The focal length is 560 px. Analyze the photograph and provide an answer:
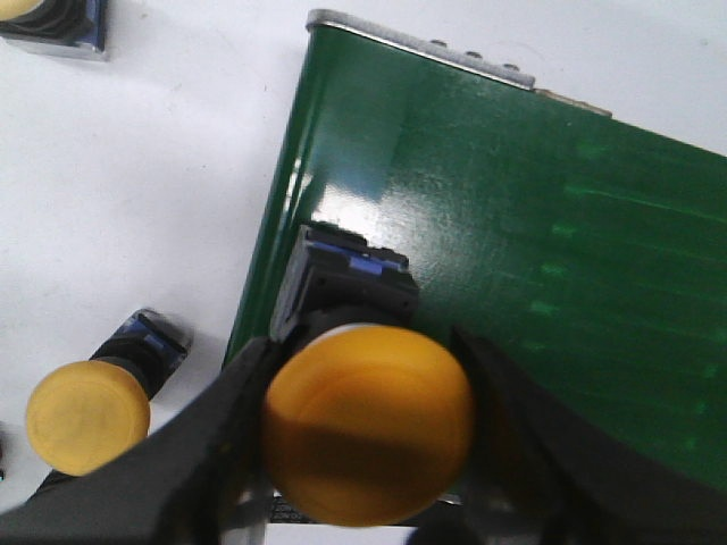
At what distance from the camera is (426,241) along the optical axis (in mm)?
197

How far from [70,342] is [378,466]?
20.0 cm

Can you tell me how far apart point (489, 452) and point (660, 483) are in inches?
1.38

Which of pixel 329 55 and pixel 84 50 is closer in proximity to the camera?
pixel 329 55

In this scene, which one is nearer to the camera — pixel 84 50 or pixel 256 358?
pixel 256 358

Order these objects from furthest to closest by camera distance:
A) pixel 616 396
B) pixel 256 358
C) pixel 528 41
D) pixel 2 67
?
pixel 528 41 > pixel 2 67 > pixel 616 396 > pixel 256 358

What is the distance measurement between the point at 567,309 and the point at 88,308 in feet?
0.662

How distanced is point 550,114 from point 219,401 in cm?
15.7

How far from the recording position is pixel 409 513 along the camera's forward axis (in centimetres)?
10.2

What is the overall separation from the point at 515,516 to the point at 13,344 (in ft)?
0.780

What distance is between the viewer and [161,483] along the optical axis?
0.067 m

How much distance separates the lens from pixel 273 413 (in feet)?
0.326

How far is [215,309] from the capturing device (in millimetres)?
255

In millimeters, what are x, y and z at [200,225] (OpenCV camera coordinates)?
(-74, -10, 252)

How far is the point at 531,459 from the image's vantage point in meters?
0.081

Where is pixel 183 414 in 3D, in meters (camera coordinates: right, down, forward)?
(-0.028, 0.026, 0.087)

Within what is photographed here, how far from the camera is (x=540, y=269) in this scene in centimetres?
20.4

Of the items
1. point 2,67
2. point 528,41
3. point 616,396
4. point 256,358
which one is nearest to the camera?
point 256,358

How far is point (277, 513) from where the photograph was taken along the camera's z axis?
7.86 inches

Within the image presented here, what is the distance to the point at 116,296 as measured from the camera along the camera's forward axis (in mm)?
250

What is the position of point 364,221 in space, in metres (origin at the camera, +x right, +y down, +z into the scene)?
(0.000, -0.009, 0.193)

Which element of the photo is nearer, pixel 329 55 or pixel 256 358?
pixel 256 358
